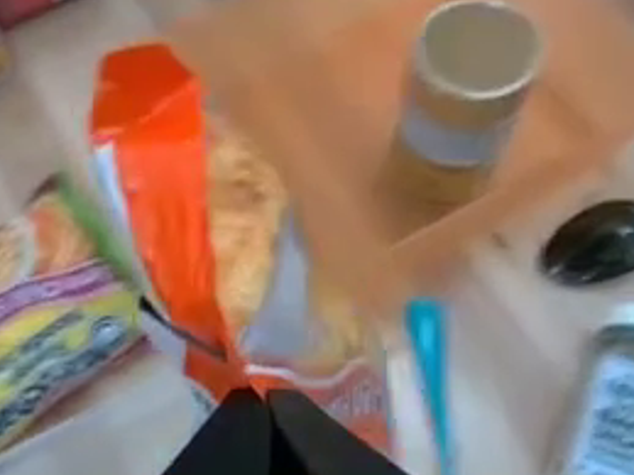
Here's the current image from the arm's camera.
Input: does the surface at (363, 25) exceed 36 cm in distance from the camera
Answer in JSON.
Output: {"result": true}
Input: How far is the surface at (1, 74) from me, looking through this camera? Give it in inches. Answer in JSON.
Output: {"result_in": 20.4}
